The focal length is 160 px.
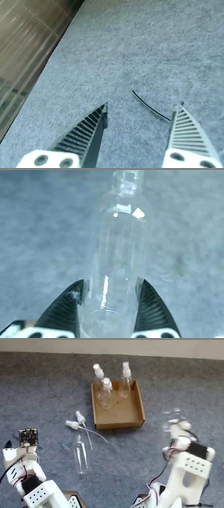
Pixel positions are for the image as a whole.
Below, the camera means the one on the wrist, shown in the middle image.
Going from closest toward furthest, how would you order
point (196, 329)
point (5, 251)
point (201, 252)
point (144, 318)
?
point (144, 318), point (5, 251), point (201, 252), point (196, 329)

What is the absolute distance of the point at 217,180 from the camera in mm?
199

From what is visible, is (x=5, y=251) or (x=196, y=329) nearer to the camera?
(x=5, y=251)

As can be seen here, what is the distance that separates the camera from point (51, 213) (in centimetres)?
17.7

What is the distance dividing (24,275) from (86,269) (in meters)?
0.071

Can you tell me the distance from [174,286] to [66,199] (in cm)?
17.7

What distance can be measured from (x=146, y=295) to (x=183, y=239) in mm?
131

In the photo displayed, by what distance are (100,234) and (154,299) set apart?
11.3cm

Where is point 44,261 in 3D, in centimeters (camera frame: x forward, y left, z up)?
(18.6, 8.4, -0.9)

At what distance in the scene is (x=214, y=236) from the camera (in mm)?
210

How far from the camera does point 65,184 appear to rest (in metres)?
0.173

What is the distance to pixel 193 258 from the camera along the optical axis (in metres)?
0.212

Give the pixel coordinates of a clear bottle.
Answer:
(119,240)

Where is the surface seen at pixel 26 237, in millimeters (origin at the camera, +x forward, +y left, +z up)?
(178, 101, 19)

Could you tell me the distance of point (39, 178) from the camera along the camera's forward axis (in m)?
0.168

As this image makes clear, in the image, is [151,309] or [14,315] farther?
[14,315]

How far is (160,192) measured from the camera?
191 mm

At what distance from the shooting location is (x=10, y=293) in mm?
187
